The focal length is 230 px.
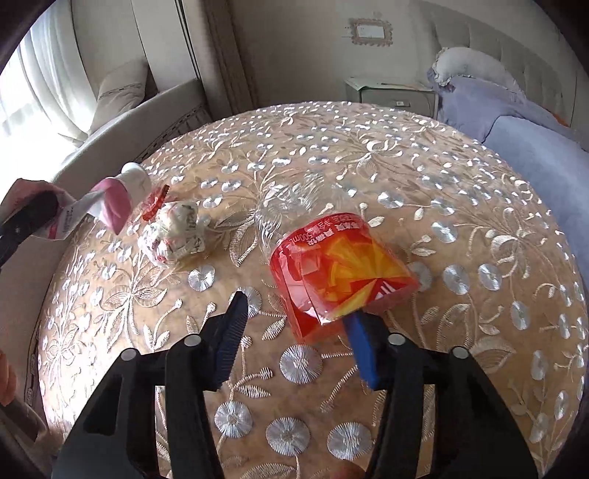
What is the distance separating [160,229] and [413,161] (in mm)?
277

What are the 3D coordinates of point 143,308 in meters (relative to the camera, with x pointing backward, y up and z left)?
(-0.158, -0.058, 0.131)

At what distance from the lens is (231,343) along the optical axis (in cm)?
8.6

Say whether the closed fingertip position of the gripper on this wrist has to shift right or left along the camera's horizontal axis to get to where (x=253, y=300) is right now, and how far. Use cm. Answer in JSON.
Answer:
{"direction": "left", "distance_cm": 2.9}

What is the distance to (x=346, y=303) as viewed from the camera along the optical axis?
94mm

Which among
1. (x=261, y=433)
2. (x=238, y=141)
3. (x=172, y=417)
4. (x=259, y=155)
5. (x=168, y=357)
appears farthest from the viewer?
(x=238, y=141)

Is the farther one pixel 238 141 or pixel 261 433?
pixel 238 141

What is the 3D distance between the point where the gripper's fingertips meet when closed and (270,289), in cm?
3.2

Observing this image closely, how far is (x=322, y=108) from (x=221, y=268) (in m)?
0.377

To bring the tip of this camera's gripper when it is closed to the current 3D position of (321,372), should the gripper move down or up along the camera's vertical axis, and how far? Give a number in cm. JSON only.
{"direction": "down", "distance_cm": 3.8}

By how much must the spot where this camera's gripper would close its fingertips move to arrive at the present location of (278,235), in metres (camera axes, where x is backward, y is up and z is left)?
(-0.058, 0.042, 0.014)

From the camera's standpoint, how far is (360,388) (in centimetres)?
10.3

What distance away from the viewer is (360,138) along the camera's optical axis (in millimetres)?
285

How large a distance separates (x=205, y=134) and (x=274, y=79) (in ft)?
3.541

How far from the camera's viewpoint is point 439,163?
22.6cm

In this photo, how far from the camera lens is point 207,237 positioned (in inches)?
7.89

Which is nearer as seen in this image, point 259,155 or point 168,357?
point 168,357

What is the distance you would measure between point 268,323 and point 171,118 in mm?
811

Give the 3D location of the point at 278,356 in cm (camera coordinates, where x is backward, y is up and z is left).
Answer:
(-12.4, -6.9, 0.9)

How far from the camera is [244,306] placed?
11.0 centimetres

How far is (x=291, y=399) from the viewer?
0.105 metres

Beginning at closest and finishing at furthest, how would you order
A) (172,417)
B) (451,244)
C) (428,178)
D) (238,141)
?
(172,417)
(451,244)
(428,178)
(238,141)

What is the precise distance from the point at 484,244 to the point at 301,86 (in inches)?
56.36

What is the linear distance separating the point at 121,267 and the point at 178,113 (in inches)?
29.00

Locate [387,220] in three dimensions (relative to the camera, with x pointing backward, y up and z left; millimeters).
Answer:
(-178, 17, -78)

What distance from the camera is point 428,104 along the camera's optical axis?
2.974 feet

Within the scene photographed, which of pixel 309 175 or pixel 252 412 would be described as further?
pixel 309 175
